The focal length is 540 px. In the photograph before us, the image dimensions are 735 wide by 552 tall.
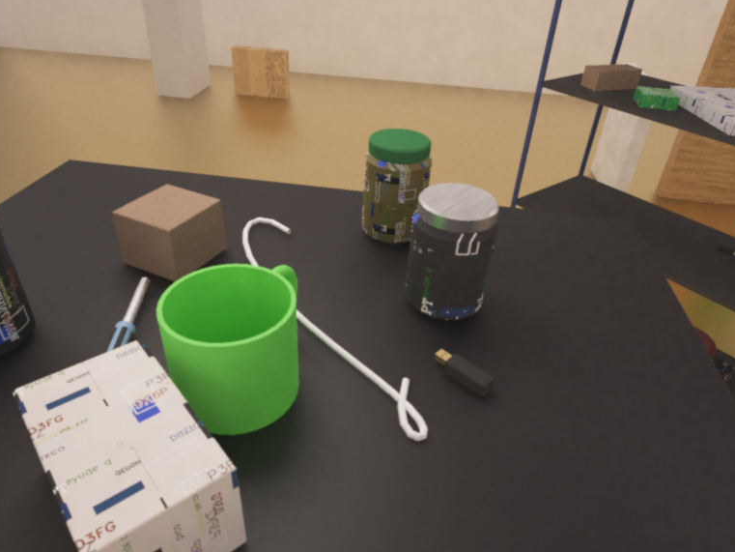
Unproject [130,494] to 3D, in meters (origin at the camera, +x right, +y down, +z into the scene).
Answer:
(-0.108, 0.100, 0.249)

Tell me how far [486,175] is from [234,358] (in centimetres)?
216.1

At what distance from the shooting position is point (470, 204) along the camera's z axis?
0.43 meters

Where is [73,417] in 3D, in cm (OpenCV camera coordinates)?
(-15.3, 7.3, 28.3)

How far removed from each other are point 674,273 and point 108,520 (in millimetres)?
1219

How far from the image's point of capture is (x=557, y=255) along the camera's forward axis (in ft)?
1.86

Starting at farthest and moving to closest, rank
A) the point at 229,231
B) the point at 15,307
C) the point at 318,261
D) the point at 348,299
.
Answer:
the point at 229,231
the point at 318,261
the point at 348,299
the point at 15,307

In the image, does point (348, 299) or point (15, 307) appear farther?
point (348, 299)

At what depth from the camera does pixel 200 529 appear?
10.50 inches

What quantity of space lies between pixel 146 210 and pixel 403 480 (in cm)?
32.9

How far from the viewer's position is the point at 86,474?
0.26 m

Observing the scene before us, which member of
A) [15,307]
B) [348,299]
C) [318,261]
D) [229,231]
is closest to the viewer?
[15,307]

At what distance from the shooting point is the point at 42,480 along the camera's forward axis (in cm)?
32.5

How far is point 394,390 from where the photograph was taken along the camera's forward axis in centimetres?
39.2

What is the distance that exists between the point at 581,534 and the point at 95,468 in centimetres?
26.6

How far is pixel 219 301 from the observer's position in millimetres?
396

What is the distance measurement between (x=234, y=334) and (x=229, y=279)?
0.171ft

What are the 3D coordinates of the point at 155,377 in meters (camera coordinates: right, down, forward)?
(-0.121, 0.058, 0.309)

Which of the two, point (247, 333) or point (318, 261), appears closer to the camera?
point (247, 333)

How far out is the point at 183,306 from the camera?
37.5cm

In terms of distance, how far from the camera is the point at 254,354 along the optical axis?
32.6cm

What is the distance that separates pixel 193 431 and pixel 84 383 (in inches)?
2.95
